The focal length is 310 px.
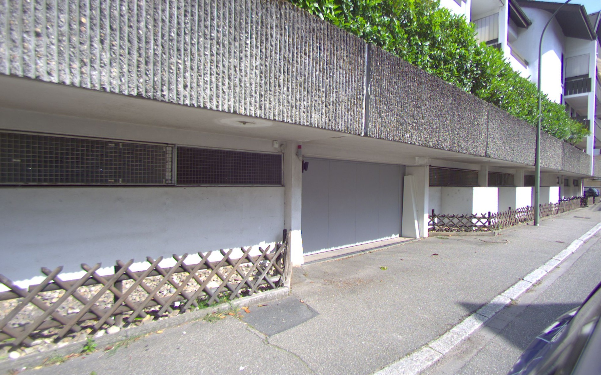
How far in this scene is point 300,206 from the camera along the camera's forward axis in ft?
19.0

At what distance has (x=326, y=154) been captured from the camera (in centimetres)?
650

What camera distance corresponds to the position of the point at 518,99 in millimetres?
9506

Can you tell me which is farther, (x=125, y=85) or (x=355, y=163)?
(x=355, y=163)

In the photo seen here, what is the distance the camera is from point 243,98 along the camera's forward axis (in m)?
3.18

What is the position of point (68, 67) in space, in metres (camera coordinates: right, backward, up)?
(-1.63, -2.22, 0.80)

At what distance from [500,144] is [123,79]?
9.09m

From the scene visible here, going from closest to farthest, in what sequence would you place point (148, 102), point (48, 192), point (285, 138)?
point (148, 102), point (48, 192), point (285, 138)

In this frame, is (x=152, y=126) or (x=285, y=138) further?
(x=285, y=138)

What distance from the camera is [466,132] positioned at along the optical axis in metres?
6.90

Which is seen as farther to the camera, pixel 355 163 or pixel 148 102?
pixel 355 163

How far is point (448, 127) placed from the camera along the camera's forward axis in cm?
630

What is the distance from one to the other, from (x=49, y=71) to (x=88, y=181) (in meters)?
2.03

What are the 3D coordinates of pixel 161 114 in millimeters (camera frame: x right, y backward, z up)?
(-1509, -3461, 743)

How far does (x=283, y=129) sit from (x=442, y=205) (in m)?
7.58

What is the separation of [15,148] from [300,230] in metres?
4.67

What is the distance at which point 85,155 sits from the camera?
3822 millimetres

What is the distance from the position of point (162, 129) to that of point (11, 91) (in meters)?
1.87

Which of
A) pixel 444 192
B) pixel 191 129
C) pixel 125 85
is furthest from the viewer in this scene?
pixel 444 192

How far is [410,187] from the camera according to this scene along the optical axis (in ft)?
29.9

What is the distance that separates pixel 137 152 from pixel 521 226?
37.9 ft

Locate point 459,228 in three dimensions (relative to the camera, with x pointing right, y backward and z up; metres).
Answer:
(4.94, -9.44, -1.31)

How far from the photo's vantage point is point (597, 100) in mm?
20821
